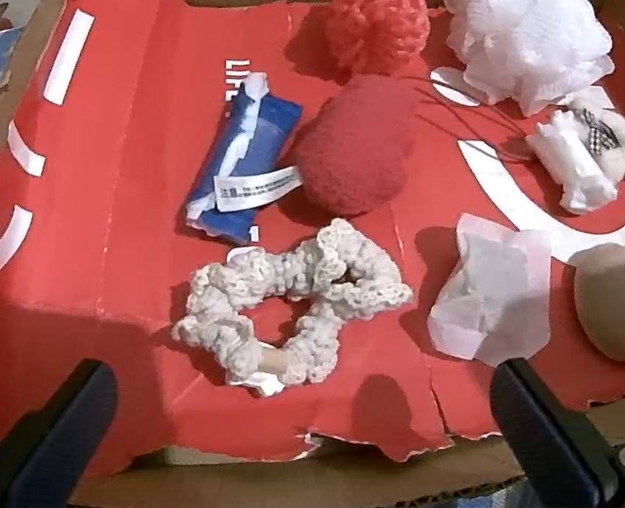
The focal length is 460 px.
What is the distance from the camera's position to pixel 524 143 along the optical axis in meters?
0.213

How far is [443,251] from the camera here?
17.9cm

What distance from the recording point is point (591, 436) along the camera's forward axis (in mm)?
71

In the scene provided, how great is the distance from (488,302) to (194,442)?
0.110 m

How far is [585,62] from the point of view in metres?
0.191

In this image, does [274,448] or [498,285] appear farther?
[498,285]

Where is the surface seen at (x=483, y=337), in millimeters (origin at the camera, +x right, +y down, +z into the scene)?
(61, 30, 153)

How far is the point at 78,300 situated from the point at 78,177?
4.9cm

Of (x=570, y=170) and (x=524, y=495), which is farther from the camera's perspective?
(x=570, y=170)

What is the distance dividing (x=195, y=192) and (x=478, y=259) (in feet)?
0.351

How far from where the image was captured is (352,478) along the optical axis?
4.64 inches

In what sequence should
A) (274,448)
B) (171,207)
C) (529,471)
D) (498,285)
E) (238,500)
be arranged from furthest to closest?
(171,207)
(498,285)
(274,448)
(238,500)
(529,471)

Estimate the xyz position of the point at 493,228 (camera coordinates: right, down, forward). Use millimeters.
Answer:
(71, -10, 167)

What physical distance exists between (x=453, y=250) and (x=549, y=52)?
0.114 metres

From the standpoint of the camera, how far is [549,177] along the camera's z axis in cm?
20.3

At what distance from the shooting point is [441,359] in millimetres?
158

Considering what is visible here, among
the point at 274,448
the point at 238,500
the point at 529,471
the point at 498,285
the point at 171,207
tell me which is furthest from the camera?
the point at 171,207

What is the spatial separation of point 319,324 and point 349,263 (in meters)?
0.023

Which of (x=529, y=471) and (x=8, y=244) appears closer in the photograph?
(x=529, y=471)

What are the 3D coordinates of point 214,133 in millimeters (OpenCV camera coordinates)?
(-45, -55, 201)

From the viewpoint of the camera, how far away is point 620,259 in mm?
173

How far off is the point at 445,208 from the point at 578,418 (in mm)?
123

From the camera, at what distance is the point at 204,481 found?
0.118 metres
